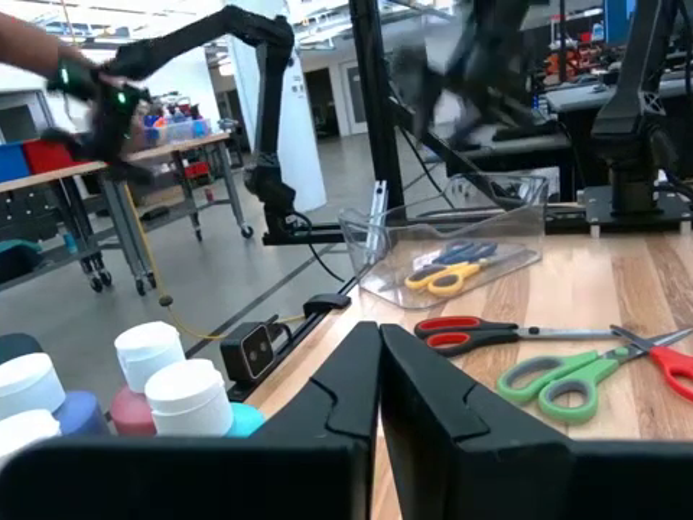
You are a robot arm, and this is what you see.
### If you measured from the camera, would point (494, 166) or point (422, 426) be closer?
point (422, 426)

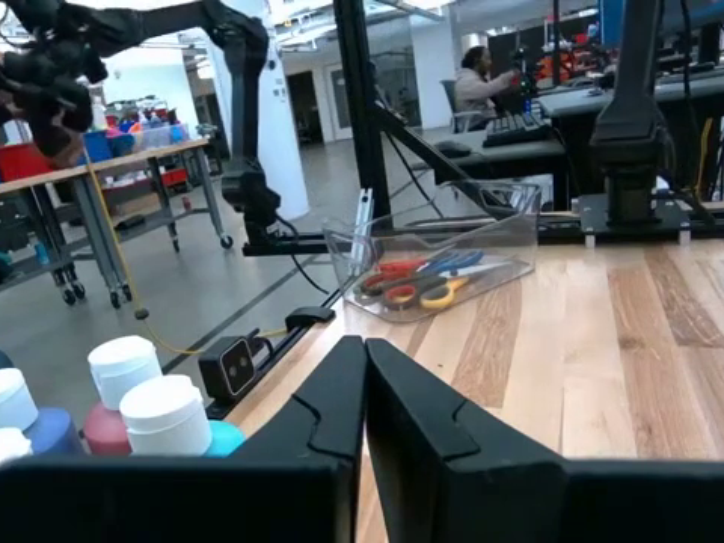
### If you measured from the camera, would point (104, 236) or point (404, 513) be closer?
point (404, 513)

